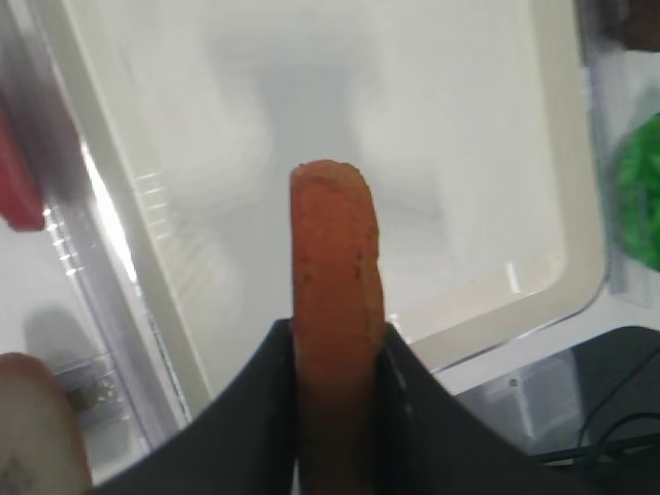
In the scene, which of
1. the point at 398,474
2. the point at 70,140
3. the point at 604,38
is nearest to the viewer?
the point at 398,474

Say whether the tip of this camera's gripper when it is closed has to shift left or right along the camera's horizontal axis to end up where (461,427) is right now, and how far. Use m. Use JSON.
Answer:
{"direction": "right", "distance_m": 0.018}

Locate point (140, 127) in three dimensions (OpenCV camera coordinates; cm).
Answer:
(-9.3, -4.7, 24.8)

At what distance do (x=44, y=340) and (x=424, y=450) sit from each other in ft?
0.81

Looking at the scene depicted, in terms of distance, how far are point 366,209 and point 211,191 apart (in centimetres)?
18.2

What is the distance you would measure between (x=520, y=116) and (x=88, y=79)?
0.23 m

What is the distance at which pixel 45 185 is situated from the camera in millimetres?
244

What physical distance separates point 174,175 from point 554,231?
8.68 inches

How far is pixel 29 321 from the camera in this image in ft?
0.83

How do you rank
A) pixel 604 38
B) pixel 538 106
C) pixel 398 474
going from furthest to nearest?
pixel 538 106, pixel 604 38, pixel 398 474

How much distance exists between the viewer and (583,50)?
0.26 meters

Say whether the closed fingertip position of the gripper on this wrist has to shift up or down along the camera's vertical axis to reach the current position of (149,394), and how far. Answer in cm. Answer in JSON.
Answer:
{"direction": "down", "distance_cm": 6.2}

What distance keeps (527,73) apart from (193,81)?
0.18 meters

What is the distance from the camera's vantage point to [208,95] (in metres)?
0.25

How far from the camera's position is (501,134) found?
0.29 m

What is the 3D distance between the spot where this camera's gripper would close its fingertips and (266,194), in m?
0.16

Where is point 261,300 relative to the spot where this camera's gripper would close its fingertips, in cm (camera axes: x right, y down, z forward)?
(-3.9, 1.4, 15.7)

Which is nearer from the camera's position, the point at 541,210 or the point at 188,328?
the point at 188,328

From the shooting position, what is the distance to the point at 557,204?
30.3cm

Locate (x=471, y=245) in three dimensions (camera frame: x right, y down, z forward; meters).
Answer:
(0.083, 0.013, 0.297)

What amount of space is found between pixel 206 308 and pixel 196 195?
0.06 m

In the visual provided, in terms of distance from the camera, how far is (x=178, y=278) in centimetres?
26.5

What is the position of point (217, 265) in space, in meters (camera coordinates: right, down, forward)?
(-0.061, 0.022, 0.269)

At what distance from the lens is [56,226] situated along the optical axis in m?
0.25

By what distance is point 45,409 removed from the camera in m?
0.23

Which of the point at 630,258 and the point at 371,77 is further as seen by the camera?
the point at 630,258
